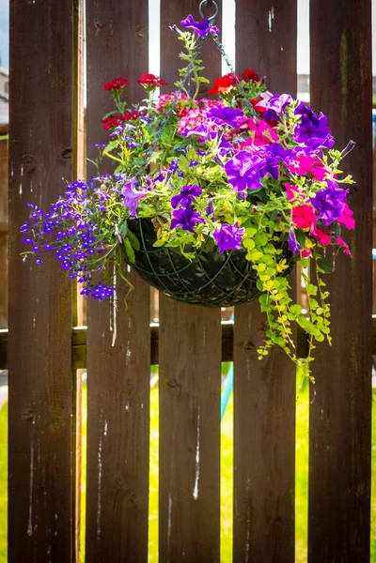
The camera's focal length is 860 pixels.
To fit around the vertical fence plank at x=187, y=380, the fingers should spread 0.4 ft.
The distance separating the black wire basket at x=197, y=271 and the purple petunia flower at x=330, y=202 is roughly 0.8 ft.
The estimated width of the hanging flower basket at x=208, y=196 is 1.8 ft.
